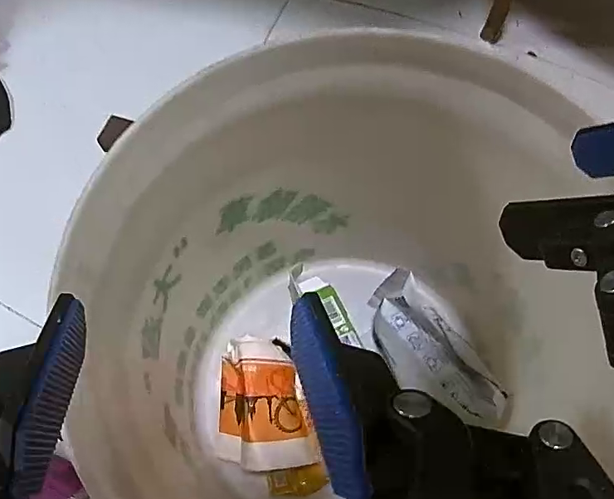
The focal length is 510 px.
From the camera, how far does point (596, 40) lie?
0.905 metres

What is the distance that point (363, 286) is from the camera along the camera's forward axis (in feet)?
1.204

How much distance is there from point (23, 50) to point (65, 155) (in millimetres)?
327

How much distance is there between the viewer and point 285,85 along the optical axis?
220 millimetres

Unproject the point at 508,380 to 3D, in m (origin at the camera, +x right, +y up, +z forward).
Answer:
(0.135, -0.088, 0.313)

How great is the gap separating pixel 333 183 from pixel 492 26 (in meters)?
0.759

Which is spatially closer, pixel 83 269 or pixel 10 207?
pixel 83 269

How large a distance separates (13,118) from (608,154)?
3.026 feet

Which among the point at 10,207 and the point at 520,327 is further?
the point at 10,207

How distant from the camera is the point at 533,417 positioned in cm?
27.3

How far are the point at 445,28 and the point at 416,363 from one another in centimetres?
77.5

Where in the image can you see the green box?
[332, 306]

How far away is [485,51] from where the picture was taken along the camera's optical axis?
0.203m

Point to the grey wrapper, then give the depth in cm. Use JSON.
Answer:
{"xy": [431, 348], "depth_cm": 33.7}

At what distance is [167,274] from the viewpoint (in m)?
0.257

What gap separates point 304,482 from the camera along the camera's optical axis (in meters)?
0.306

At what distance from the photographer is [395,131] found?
25.7cm

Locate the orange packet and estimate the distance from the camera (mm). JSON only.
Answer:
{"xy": [261, 398], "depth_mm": 316}

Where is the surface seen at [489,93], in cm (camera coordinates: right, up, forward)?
(8.6, 6.7, 21.6)

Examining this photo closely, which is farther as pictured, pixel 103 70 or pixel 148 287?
pixel 103 70
